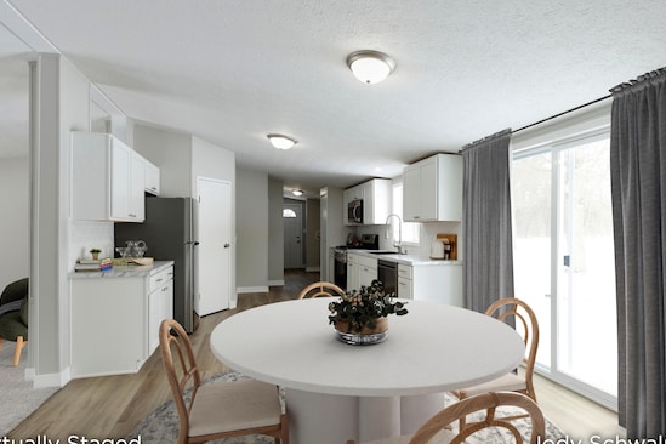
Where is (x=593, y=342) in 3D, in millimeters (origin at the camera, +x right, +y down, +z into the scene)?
(2089, 969, 2722)

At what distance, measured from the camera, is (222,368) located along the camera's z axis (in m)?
3.05

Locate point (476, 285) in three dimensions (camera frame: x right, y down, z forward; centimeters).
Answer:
(153, 68, 362)

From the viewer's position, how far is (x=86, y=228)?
3.10 metres

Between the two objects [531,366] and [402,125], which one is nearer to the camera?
[531,366]

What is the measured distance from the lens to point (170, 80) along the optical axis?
283cm

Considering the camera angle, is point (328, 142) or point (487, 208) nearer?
point (487, 208)

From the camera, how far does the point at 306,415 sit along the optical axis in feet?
4.80

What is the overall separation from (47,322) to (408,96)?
3.23 m

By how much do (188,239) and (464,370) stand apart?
360 cm

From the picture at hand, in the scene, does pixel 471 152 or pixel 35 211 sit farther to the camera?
pixel 471 152

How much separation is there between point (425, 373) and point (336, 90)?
7.13 ft

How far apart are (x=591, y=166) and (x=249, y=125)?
3294mm

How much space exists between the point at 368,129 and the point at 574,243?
84.1 inches

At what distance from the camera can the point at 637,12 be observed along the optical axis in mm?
1514

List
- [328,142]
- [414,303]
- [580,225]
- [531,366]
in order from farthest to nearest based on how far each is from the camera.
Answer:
[328,142]
[580,225]
[414,303]
[531,366]

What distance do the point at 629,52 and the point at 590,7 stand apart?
56cm

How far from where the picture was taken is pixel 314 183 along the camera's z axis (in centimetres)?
778

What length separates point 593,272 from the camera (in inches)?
107

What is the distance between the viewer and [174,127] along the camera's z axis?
14.0 feet

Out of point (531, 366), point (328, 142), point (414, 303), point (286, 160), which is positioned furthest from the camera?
point (286, 160)

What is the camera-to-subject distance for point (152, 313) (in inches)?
121

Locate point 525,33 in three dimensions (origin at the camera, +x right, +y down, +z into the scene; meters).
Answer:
(0.98, -0.96, 1.74)
